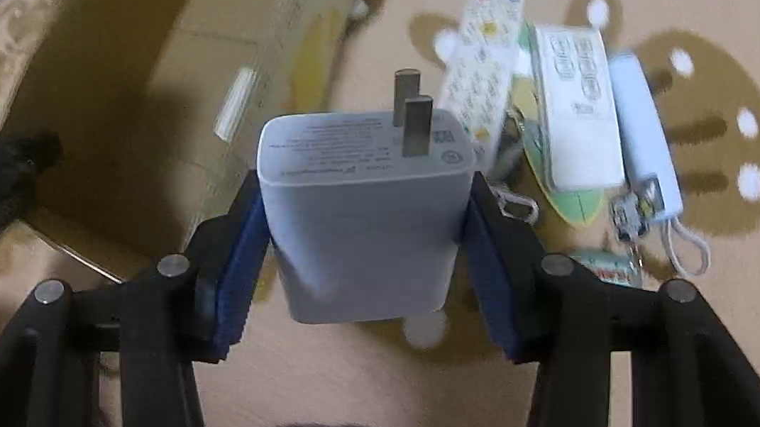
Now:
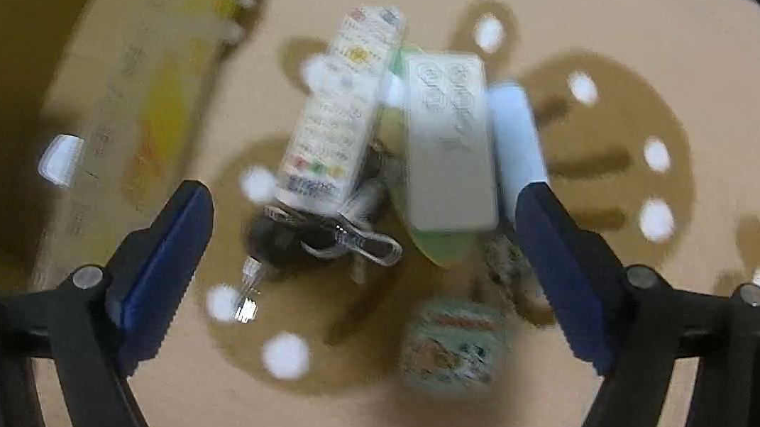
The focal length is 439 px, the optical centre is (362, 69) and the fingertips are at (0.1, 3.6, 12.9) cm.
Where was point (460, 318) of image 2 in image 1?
[600, 271]
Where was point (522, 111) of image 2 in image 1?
[639, 80]
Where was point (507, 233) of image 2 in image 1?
[633, 191]
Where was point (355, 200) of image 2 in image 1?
[497, 162]
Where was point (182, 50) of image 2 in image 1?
[324, 16]
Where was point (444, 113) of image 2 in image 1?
[574, 80]
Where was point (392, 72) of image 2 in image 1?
[519, 45]
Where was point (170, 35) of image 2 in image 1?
out of view
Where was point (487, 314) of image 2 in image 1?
[625, 266]
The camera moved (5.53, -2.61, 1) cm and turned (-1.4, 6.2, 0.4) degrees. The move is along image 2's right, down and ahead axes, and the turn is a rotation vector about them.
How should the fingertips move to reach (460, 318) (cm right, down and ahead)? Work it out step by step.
In image 1: (600, 271)
Lens distortion: too large to triangulate
Depth by eye ≈ 19.2 cm
Right of the camera ≈ 5.0 cm
Down from the camera ≈ 12.7 cm
From the fingertips = (right, down, depth) − fingertips = (5.0, 12.7, 19.2) − (0.1, 3.6, 12.9) = (4.9, 9.1, 6.3) cm
If I closed now, would that point be between the fingertips? no
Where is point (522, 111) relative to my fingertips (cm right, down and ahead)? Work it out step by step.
In image 1: (639, 80)
Lens distortion: too large to triangulate
Depth by eye ≈ 24.5 cm
Right of the camera ≈ 9.4 cm
Down from the camera ≈ 2.5 cm
From the fingertips = (right, down, depth) − fingertips = (9.4, 2.5, 24.5) − (0.1, 3.6, 12.9) = (9.3, -1.1, 11.6) cm
If I closed now, would that point be between the fingertips? no
